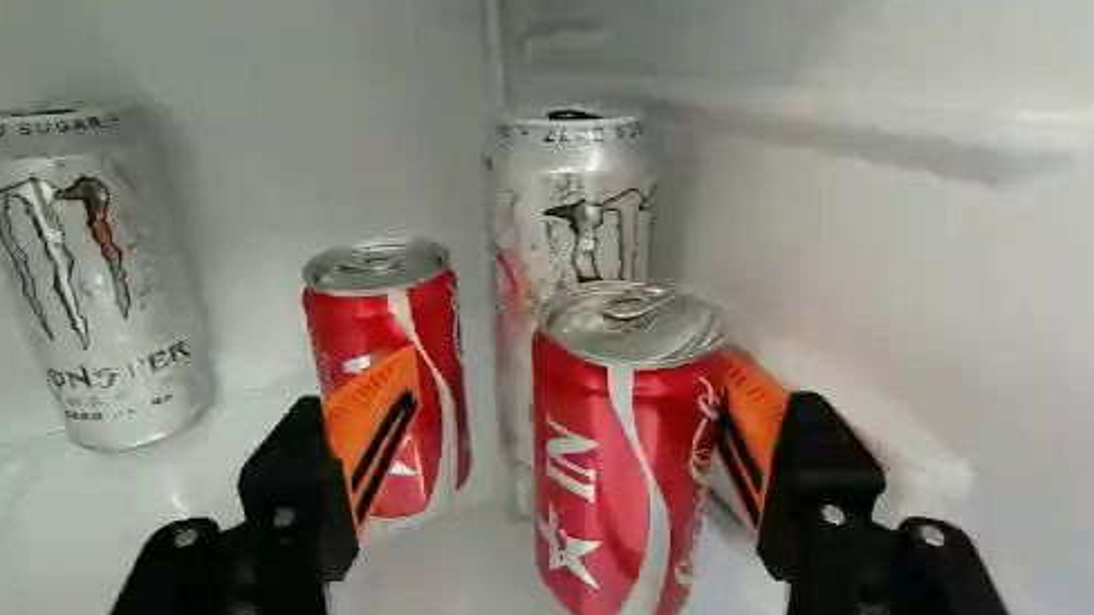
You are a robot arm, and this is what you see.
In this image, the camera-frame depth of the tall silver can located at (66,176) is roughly 20.7 centimeters.
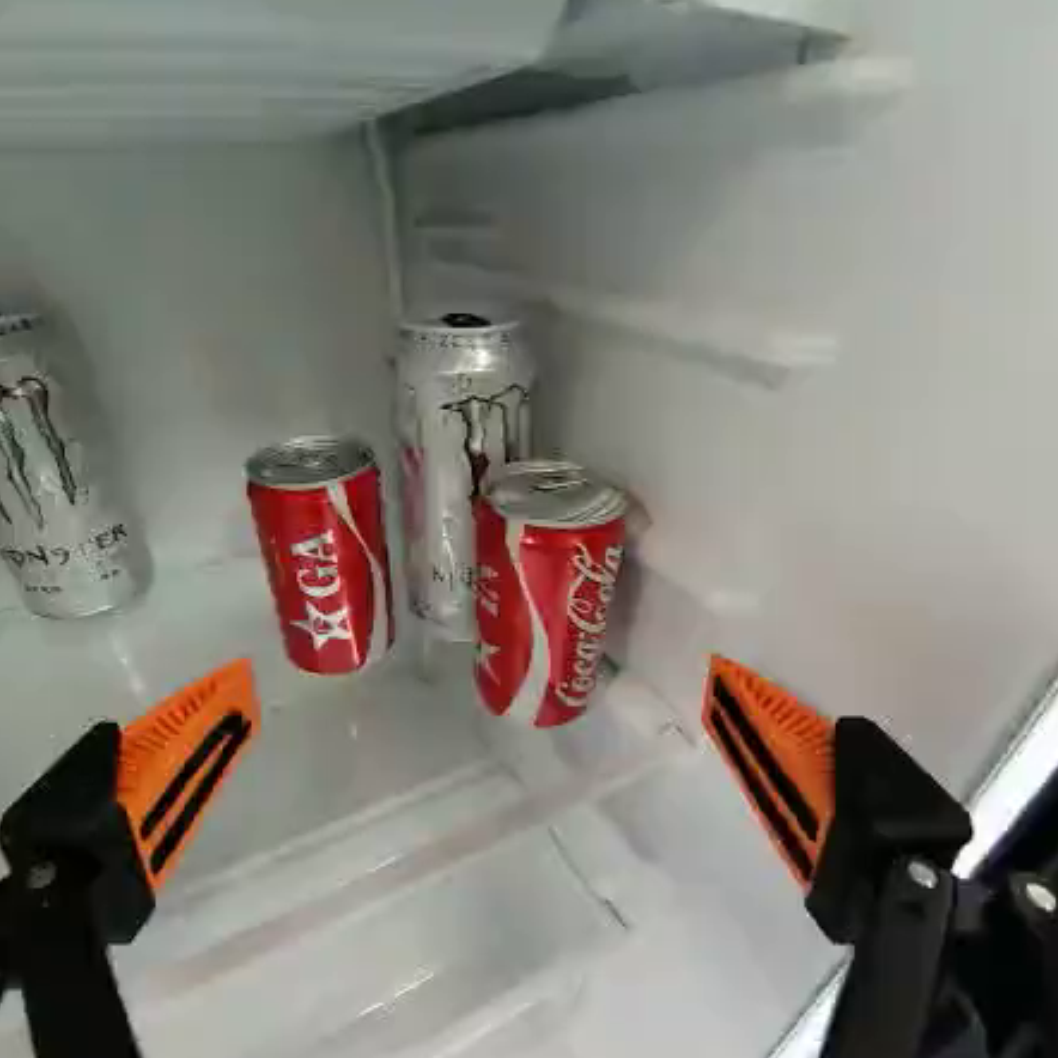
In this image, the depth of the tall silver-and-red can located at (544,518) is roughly 20.1 centimeters.
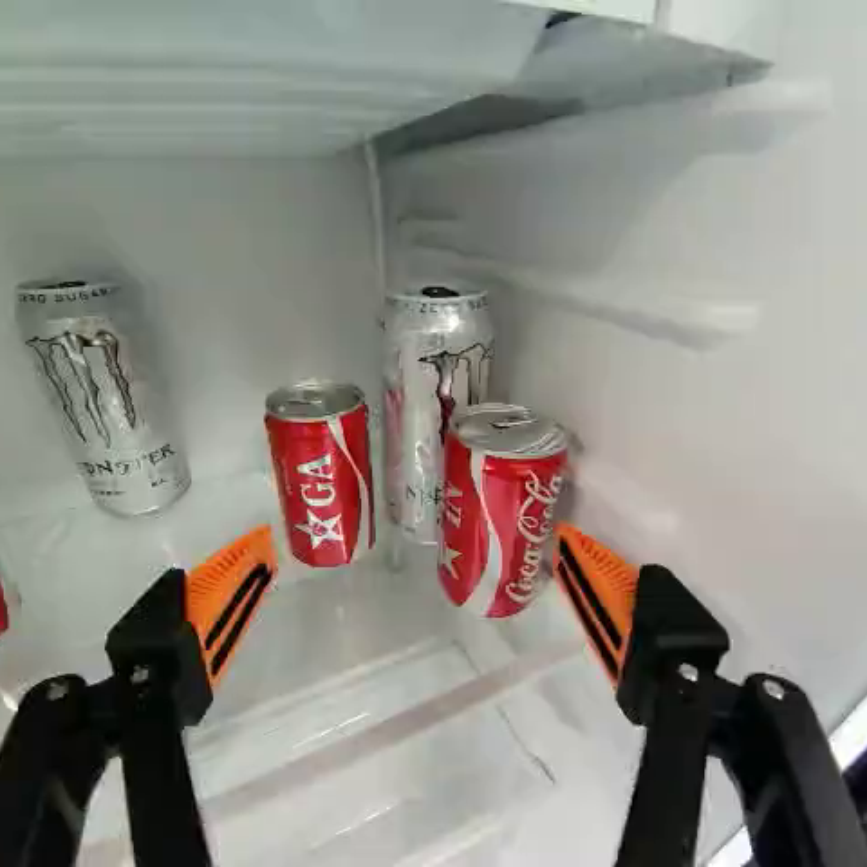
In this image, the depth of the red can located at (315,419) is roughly 21.9 centimeters.
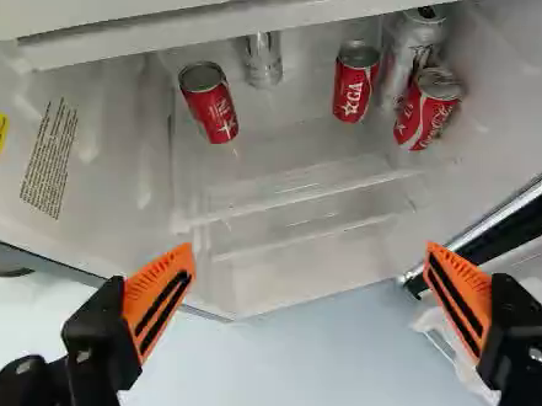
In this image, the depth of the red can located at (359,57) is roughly 37.4 centimeters.
